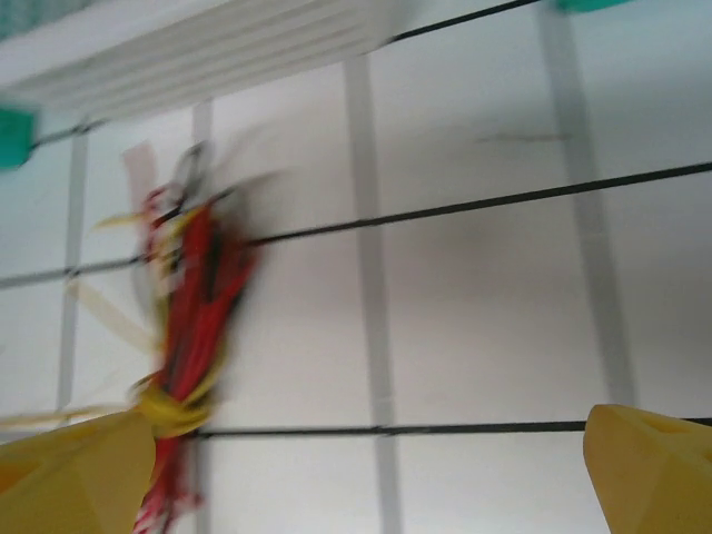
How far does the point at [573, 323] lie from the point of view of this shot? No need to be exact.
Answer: 18 cm
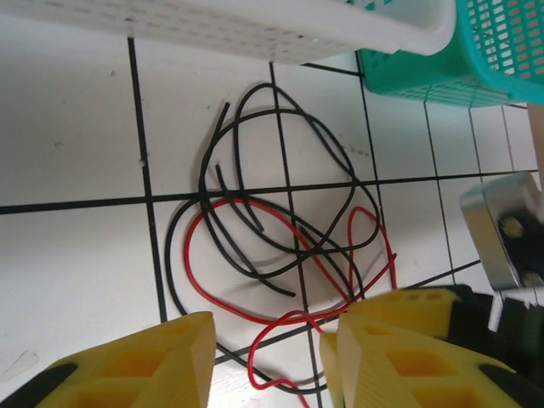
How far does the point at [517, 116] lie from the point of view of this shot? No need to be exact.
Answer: 50 cm
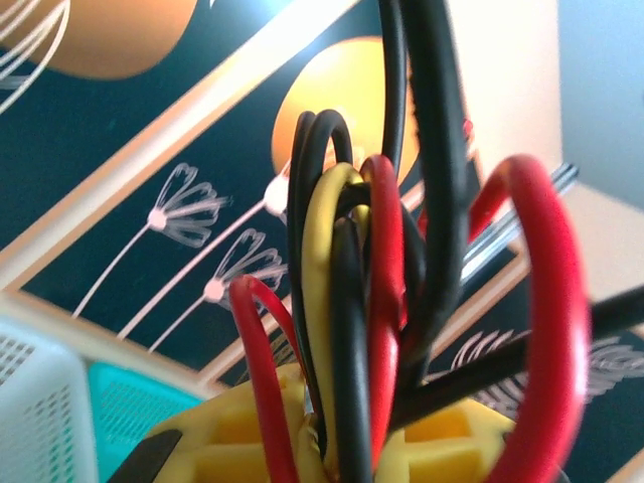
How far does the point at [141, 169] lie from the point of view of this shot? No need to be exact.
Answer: 44 cm
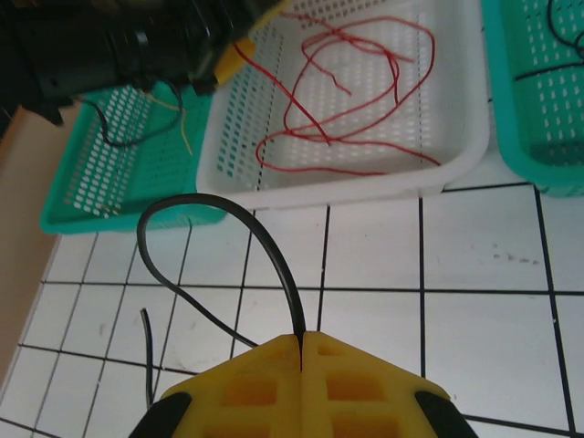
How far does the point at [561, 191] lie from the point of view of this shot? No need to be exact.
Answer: 29 cm
